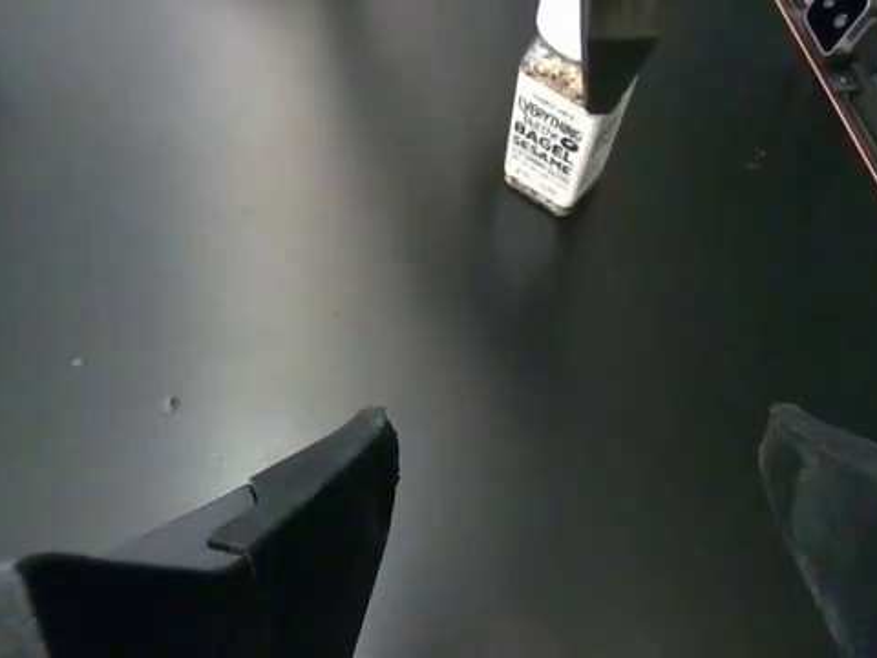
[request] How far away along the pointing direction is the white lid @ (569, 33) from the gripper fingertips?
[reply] 16.4 centimetres
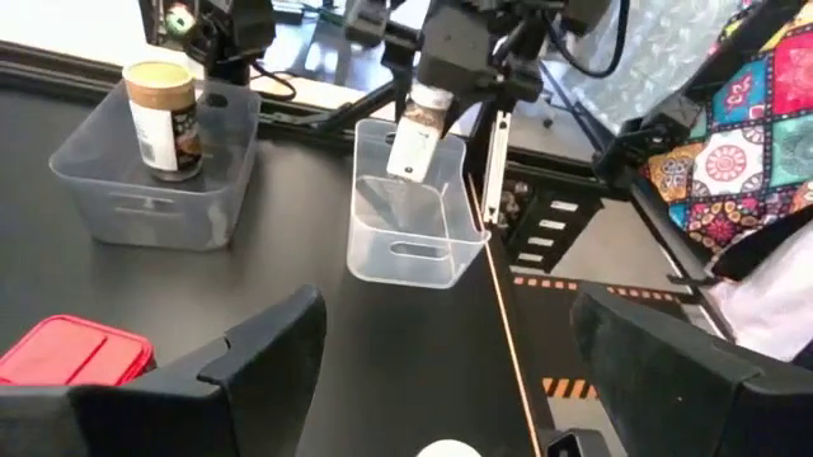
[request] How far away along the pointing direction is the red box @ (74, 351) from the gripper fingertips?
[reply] 9.3 centimetres
